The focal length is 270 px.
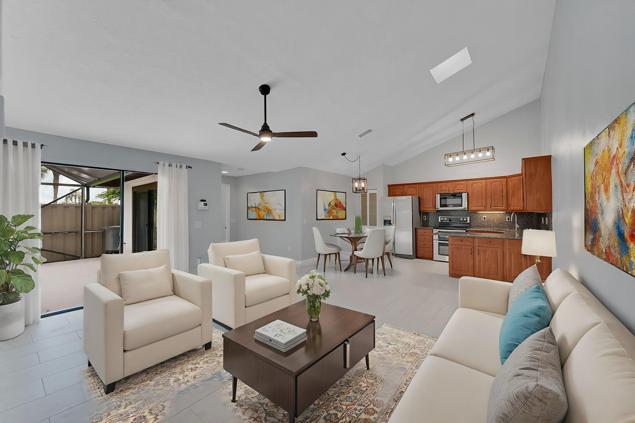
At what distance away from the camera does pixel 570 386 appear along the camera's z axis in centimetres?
86

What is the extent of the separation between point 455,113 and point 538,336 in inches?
201

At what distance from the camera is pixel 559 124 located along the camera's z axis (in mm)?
2732

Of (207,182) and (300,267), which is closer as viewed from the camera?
(207,182)

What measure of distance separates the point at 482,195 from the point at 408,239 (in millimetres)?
1955

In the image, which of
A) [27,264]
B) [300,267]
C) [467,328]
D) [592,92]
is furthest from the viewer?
[300,267]

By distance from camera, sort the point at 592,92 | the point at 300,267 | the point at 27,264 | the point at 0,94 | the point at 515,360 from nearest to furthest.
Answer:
the point at 515,360 → the point at 0,94 → the point at 592,92 → the point at 27,264 → the point at 300,267

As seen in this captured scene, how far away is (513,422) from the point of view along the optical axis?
81cm

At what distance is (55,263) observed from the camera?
3.49m

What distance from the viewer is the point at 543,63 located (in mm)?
3936

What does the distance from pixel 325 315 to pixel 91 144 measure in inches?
153

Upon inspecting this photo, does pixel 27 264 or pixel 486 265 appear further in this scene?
pixel 486 265

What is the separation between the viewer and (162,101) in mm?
2943

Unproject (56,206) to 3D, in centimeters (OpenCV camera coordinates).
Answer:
(-333, -6, 344)

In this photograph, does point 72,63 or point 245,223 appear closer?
point 72,63

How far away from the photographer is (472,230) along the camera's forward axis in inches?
250

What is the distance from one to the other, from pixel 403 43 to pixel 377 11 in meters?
0.60

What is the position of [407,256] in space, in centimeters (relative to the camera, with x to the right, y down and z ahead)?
(236, 116, 705)

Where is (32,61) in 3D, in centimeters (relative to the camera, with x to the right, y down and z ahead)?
(-228, -120, 217)

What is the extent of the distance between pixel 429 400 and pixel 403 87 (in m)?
3.63

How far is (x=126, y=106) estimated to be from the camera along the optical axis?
293 cm

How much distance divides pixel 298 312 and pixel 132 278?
58.9 inches

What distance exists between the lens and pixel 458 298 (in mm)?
3742
